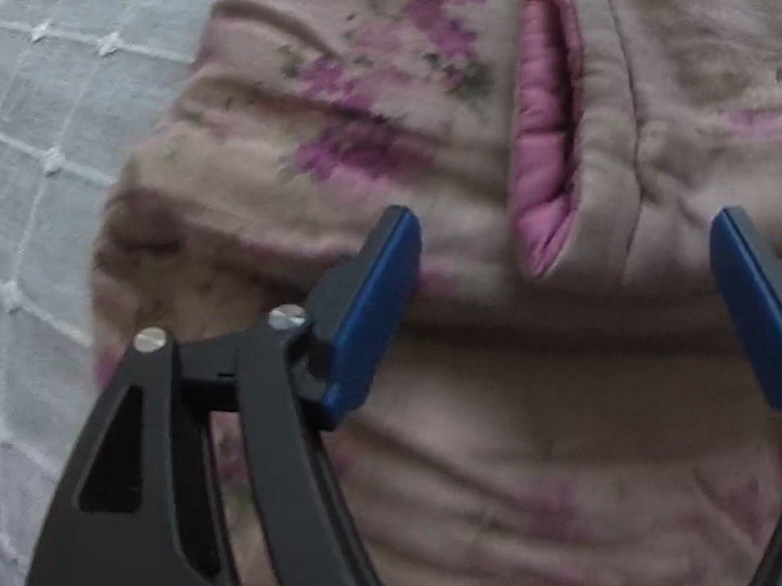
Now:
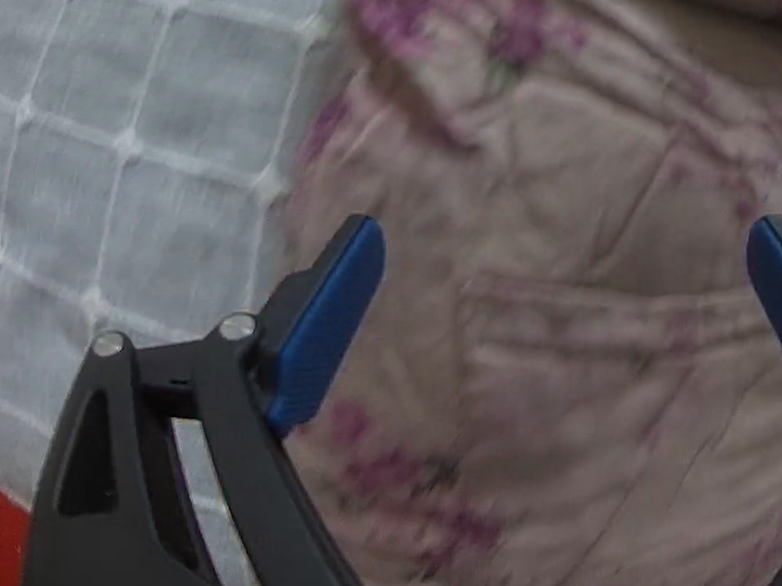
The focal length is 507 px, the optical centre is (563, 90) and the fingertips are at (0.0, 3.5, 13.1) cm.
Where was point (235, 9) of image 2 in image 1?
[50, 320]
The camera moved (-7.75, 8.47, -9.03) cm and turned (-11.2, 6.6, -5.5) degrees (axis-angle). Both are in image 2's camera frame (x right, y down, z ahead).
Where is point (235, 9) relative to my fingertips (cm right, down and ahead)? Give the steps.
Match in image 1: (50, 320)
Lens distortion: too large to triangulate
Depth ≈ 18.4 cm
Right of the camera ≈ -14.2 cm
Down from the camera ≈ -3.5 cm
From the fingertips = (right, down, depth) - fingertips = (-14.2, -3.5, 18.4) - (0.0, 3.5, 13.1) = (-14.2, -7.0, 5.3) cm
Would closing now pinch that exact spot? no
